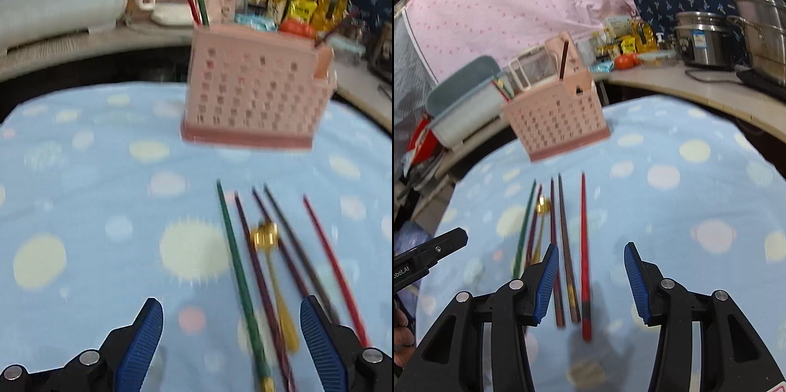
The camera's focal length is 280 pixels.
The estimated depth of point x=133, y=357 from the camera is 7.8 cm.
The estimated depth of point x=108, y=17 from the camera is 53.5 cm.
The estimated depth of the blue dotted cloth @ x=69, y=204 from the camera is 25.8 cm.
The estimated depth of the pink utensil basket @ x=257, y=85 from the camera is 30.1 cm.
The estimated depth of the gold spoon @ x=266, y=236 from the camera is 24.0 cm.
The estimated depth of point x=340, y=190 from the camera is 31.4 cm.
